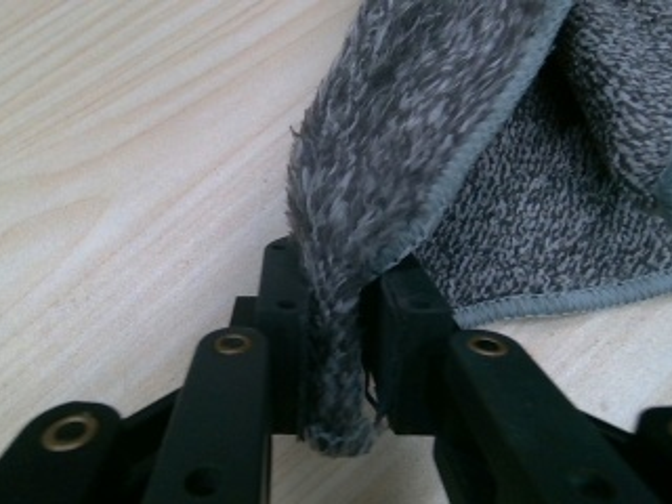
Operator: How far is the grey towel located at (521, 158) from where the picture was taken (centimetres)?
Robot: 13.4 centimetres
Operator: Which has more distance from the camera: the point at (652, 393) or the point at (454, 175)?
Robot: the point at (652, 393)
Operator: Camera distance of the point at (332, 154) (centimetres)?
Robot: 9.5 centimetres
